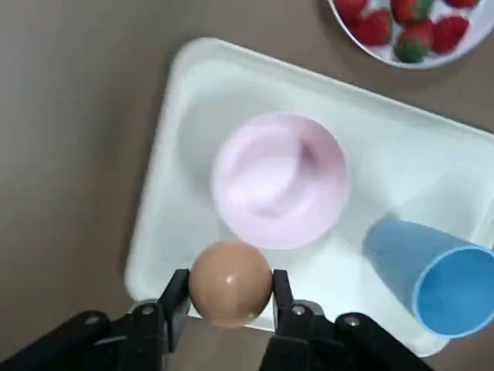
(1) Please check if the bowl's width goes beyond 0.07 m.
Solution: Yep.
(2) Compute the depth of the brown egg in camera coordinates. Report lengths in metres. Number only.
Solution: 0.14
(3) Distance from the bowl near [280, 179] to the brown egg near [230, 283], in metres? Number only.
Solution: 0.16
